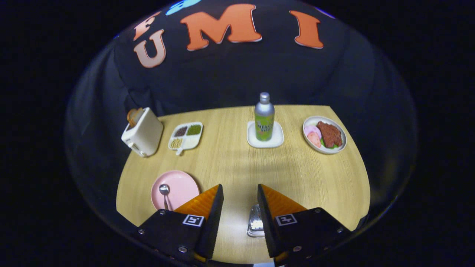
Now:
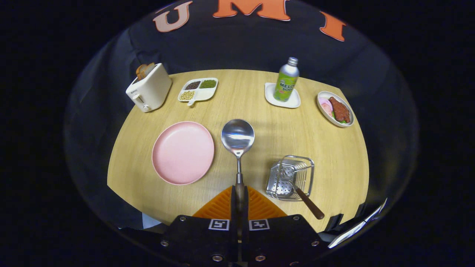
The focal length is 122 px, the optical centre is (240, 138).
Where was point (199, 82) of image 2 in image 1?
[186, 128]
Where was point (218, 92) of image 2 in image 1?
[203, 139]
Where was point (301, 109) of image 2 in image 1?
[285, 145]
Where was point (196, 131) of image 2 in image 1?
[185, 179]
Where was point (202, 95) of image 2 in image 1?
[188, 143]
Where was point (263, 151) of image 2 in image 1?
[246, 198]
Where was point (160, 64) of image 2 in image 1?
[148, 109]
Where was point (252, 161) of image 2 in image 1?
[234, 208]
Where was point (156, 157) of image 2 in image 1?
[155, 200]
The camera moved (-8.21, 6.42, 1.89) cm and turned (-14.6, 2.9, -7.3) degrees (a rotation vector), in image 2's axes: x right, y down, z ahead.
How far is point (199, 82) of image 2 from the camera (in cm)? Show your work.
Match in image 1: (186, 128)
Lens distortion: too large to triangulate
Depth by eye ≈ 47.8 cm
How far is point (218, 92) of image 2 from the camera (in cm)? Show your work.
Match in image 1: (203, 139)
Lens distortion: too large to triangulate
Depth by eye ≈ 45.0 cm
